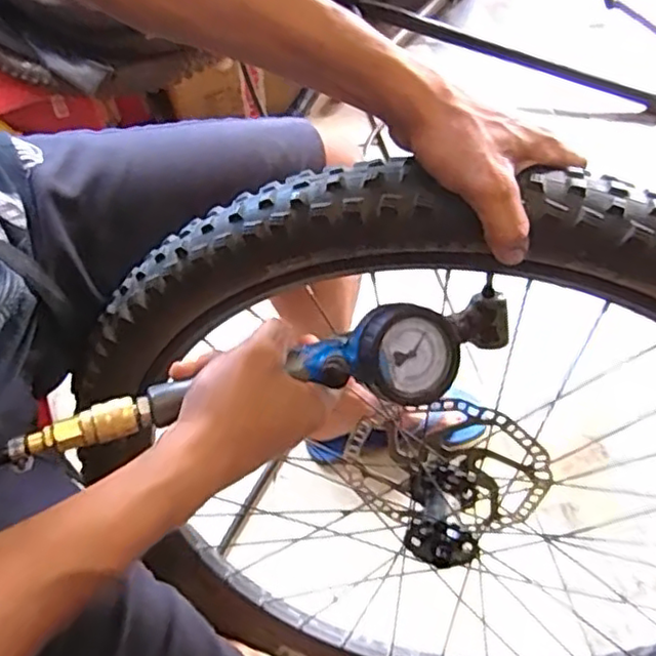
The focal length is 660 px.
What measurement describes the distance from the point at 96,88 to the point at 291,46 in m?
0.827

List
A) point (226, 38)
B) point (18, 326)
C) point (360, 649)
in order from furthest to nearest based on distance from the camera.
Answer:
point (360, 649)
point (18, 326)
point (226, 38)

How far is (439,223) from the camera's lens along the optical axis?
1.333 feet

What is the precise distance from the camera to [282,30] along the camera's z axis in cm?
36.3

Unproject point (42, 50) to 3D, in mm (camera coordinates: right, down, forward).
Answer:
(-487, -474, 1057)

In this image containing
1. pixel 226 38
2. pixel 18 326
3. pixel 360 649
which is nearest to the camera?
pixel 226 38

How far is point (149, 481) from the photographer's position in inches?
14.36

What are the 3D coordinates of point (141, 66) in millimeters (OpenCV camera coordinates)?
(-330, -466, 1107)

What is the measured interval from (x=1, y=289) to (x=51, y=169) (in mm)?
129

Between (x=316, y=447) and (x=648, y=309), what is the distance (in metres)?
0.606

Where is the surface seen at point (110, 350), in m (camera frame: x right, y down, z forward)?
(-0.178, 0.015, 0.540)

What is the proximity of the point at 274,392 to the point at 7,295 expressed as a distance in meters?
0.202

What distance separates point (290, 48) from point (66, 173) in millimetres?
249

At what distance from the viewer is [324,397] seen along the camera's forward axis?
0.432m

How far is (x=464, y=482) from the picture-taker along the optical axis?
65.4 centimetres

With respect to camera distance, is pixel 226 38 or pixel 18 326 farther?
pixel 18 326

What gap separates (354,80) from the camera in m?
0.382

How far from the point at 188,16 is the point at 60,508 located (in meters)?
0.279

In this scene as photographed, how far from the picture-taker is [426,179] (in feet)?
1.332

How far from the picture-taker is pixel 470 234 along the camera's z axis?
405mm

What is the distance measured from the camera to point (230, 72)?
3.811 feet
